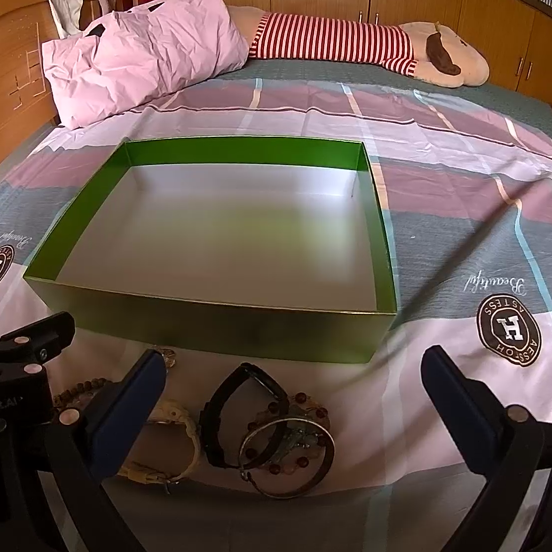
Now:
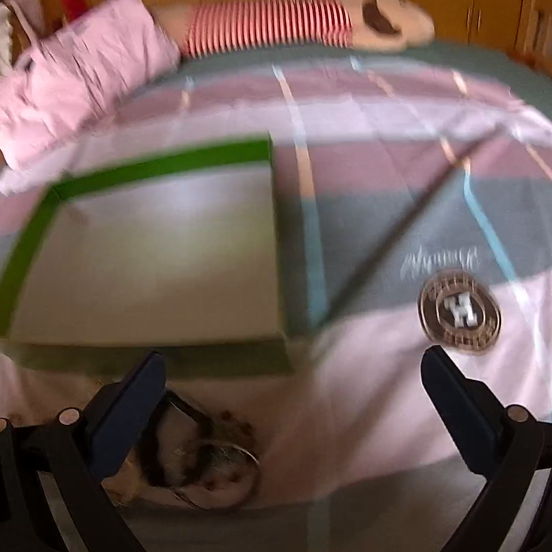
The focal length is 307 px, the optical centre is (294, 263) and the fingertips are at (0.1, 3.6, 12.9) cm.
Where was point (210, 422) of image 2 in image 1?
[287, 402]
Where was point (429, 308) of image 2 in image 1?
[485, 322]
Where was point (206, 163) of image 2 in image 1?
[286, 157]
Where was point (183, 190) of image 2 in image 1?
[257, 178]
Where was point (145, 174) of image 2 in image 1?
[221, 156]
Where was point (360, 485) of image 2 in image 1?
[423, 475]
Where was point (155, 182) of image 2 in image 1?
[229, 166]
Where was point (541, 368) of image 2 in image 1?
out of view
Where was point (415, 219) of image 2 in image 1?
[476, 244]
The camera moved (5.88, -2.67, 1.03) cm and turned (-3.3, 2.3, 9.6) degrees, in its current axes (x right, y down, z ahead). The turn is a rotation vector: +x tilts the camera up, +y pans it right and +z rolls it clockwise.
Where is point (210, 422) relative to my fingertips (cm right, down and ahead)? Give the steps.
Match in image 1: (287, 402)
Lens distortion: too large to triangulate
Depth ≈ 18.1 cm
Right of the camera ≈ -5.6 cm
Down from the camera ≈ 10.6 cm
From the fingertips = (right, down, depth) − fingertips = (-5.6, 10.6, 18.1) − (0.1, 3.6, 12.9) = (-5.7, 7.0, 5.2) cm
If I closed now, would that point be between the fingertips? no
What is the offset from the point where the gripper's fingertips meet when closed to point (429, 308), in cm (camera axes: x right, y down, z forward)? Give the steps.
Match in image 1: (485, 322)
Lens distortion: too large to triangulate
Depth ≈ 23.7 cm
Right of the camera ≈ 11.3 cm
Down from the camera ≈ 3.7 cm
From the fingertips = (right, down, depth) − fingertips = (11.3, 3.7, 23.7) − (0.1, 3.6, 12.9) = (11.2, 0.1, 10.8) cm
If I closed now, would that point be between the fingertips? no
